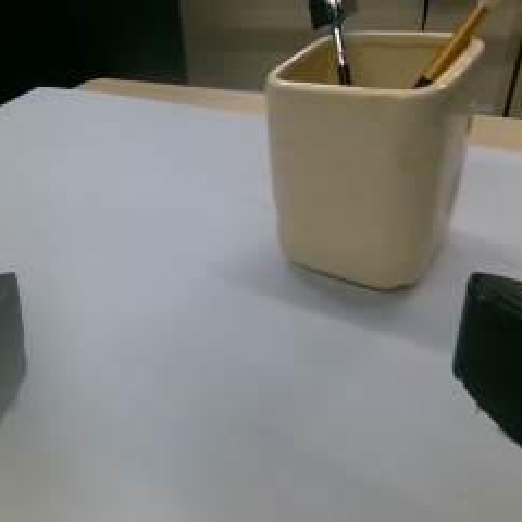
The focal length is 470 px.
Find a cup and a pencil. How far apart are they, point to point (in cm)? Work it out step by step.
Cup: pixel (370, 153), depth ~ 20.0 cm
Pencil: pixel (457, 40), depth ~ 21.5 cm
Difference in the image plane ~ 7.2 cm
Depth difference = 21.5 - 20.0 = 1.5 cm
Distance = sqrt(difference in the image plane**2 + depth difference**2) = sqrt(7.2**2 + 1.5**2) = 7.4 cm
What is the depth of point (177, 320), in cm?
26.1
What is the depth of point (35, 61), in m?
1.039
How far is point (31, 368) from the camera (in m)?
0.252
